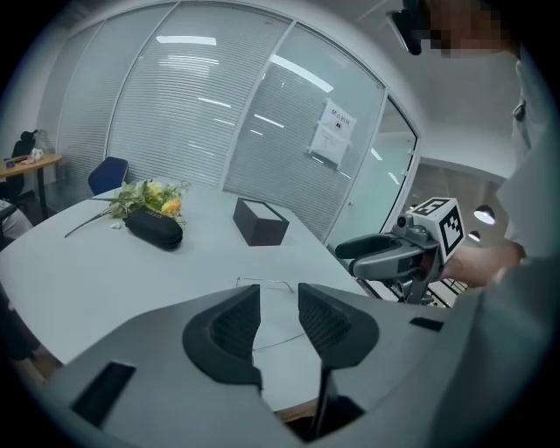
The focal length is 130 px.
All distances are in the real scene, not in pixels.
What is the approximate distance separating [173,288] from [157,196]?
253 millimetres

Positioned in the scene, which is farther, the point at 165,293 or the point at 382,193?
the point at 382,193

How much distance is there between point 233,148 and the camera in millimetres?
803

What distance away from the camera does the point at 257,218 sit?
0.375m

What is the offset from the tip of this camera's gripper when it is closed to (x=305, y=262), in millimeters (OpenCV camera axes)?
(81, 84, 320)

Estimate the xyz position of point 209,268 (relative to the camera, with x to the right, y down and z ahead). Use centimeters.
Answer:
(-15.5, 10.2, 26.5)

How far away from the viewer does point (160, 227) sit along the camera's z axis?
9.15 inches

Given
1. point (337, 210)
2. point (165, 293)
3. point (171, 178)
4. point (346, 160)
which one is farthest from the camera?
point (337, 210)

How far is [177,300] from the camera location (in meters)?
0.169

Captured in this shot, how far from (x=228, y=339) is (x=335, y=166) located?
1262mm

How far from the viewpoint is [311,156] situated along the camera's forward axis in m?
0.974

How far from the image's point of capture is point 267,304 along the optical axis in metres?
0.238

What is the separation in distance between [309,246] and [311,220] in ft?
2.309

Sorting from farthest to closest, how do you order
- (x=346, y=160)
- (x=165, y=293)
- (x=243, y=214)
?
(x=346, y=160) > (x=243, y=214) > (x=165, y=293)

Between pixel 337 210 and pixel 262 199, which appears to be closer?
pixel 262 199

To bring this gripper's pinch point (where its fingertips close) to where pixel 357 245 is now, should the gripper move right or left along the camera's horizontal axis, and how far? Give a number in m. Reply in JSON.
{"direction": "right", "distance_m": 0.112}

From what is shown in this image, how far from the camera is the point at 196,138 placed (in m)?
0.715

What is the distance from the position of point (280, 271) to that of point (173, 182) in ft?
2.736

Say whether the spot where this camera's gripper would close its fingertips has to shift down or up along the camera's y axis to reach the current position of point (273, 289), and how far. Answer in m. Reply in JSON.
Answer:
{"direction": "down", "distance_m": 0.098}

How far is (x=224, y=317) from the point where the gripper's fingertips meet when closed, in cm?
6.1

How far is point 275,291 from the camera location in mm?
275

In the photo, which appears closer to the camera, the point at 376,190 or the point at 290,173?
the point at 290,173

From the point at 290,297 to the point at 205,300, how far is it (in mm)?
242

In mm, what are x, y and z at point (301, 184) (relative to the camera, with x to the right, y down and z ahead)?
(180, -314, 1051)

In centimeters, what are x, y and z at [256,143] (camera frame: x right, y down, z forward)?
(-15.8, -55.8, 83.9)

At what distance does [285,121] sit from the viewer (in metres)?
0.819

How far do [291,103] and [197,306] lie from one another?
1169 mm
